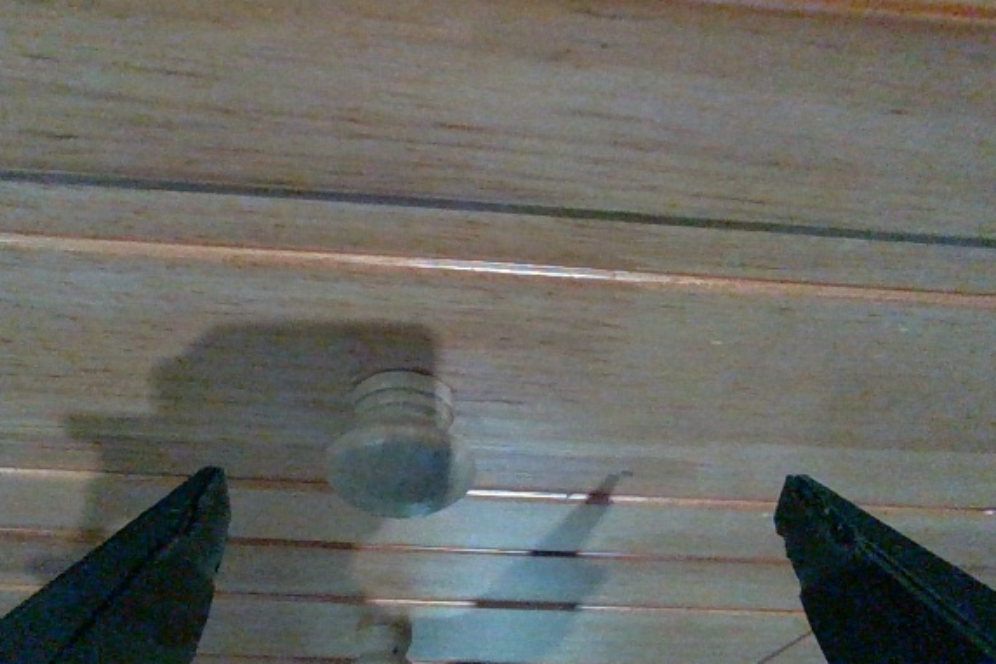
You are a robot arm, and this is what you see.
**Question:** Is the round wooden knob right of the gripper or left of it?
**Answer:** Left

**Question:** Need depth of the round wooden knob from the camera.
**Answer:** 9.8 cm

